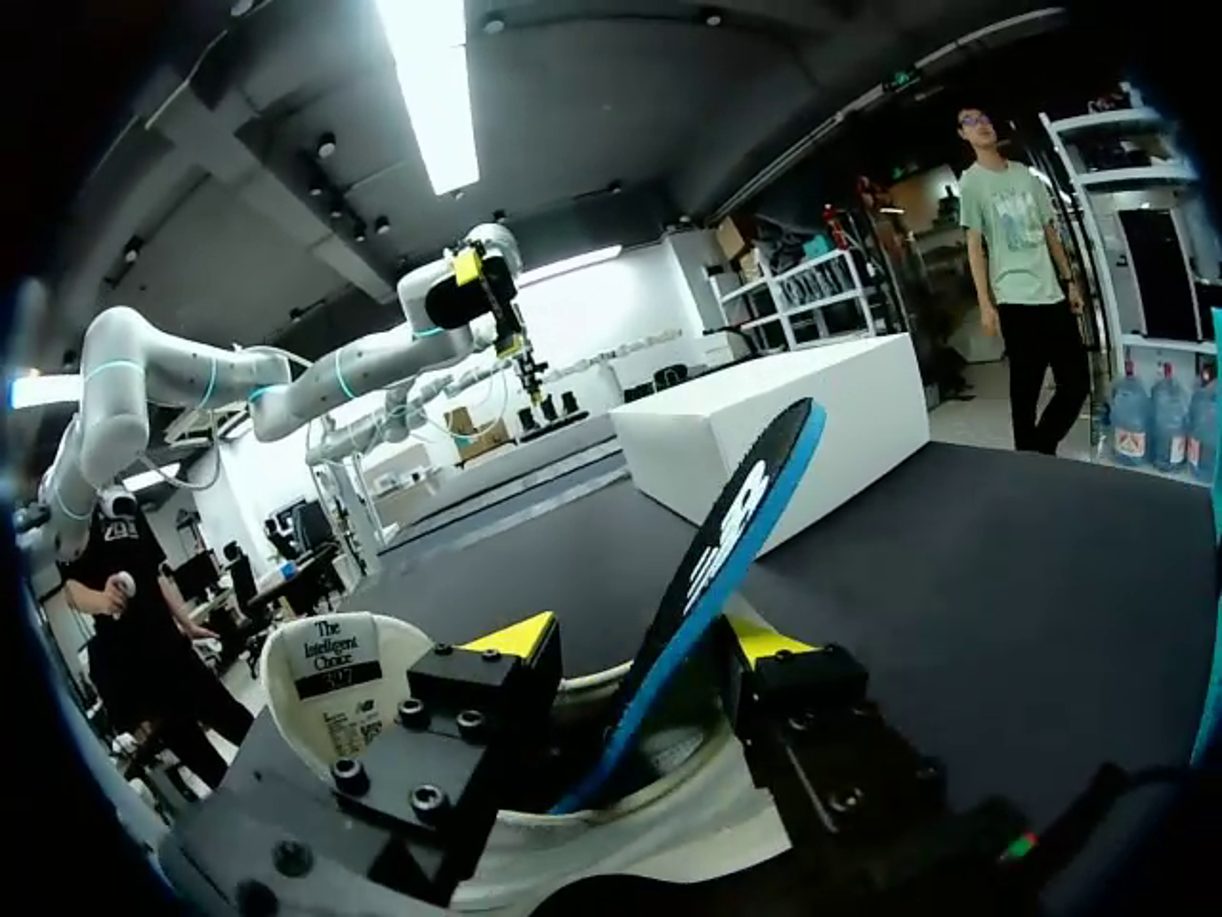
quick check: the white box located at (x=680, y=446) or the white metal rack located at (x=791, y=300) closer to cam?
The white box
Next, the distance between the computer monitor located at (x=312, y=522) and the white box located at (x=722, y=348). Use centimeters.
344 centimetres
